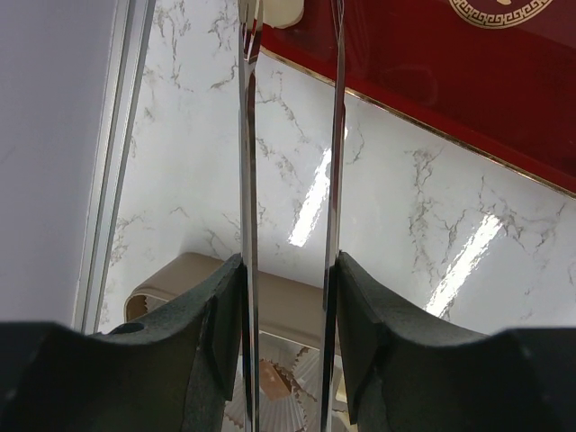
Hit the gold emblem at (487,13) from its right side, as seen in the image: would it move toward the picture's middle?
yes
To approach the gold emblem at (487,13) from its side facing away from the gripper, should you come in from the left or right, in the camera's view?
right
